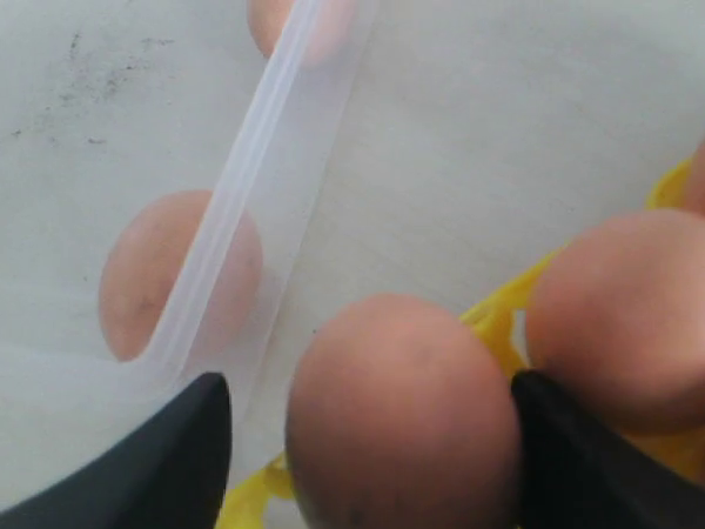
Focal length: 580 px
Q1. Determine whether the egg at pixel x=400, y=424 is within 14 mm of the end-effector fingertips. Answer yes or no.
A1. no

